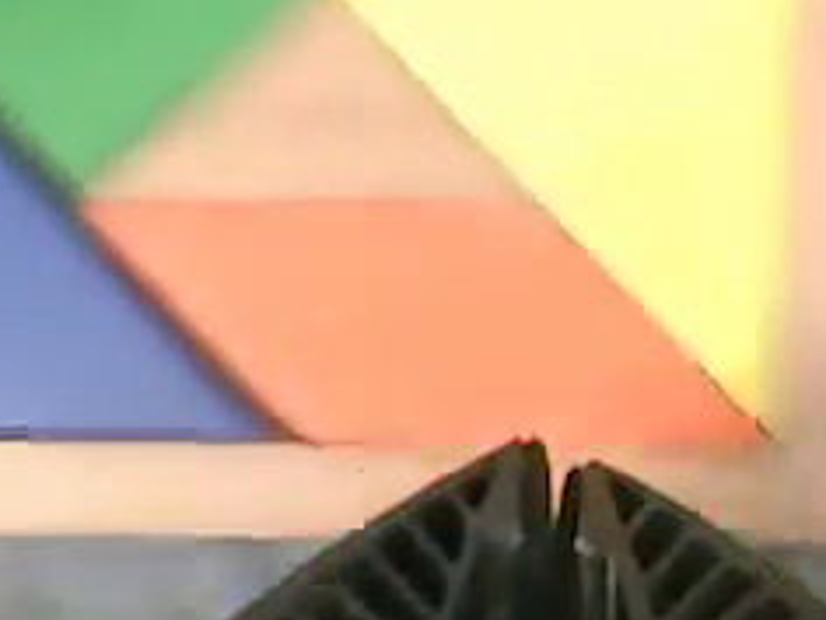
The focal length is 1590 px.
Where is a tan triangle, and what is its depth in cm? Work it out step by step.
Pixel: (313, 117)
Edges: (301, 9), (304, 194)
Size in pixels = sqrt((304 - 301)^2 + (194 - 9)^2) = 185 px
Actual size ≈ 2.1 cm
Depth = focal length * actual size / size in pixels = 1590 * 2.1 / 185 = 18.0 cm
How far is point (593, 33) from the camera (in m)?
0.171
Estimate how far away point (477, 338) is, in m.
0.167
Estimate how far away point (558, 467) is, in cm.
16.5
